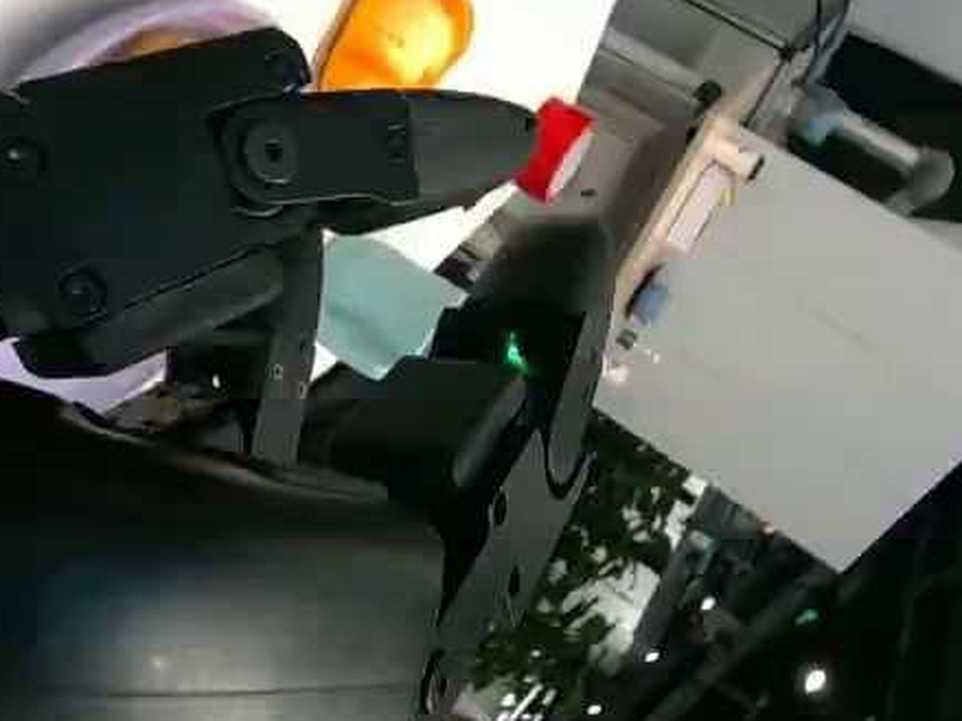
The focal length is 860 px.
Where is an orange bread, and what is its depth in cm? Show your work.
Location: (399, 14)
Edges: (344, 4), (456, 60)
Size in pixels = sqrt((456 - 344)**2 + (60 - 4)**2) = 125 px
Physical size ~ 6.3 cm
Distance = focal length * physical size / size in pixels = 860 * 6.3 / 125 = 43.3 cm
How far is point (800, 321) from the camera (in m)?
2.106
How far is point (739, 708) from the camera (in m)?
4.767
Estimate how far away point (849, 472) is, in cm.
226.1
